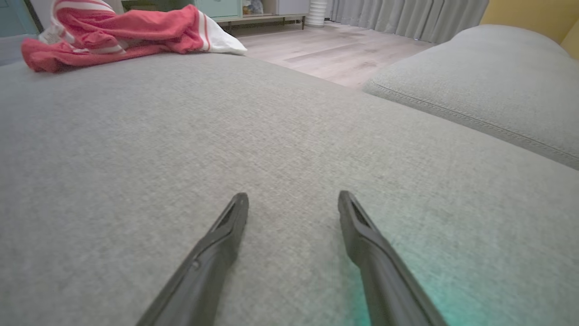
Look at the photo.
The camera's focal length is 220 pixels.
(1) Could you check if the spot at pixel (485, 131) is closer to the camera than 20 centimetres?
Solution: no
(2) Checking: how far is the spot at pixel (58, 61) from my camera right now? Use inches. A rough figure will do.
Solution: Somewhere near 10 inches.
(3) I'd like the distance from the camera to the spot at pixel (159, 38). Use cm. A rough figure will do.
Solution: About 31 centimetres.
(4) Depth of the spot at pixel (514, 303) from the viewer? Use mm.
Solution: Estimated at 83 millimetres.
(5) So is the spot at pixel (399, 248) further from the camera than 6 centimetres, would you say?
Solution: yes
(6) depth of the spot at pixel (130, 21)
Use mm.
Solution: The camera is 284 millimetres from the spot at pixel (130, 21).
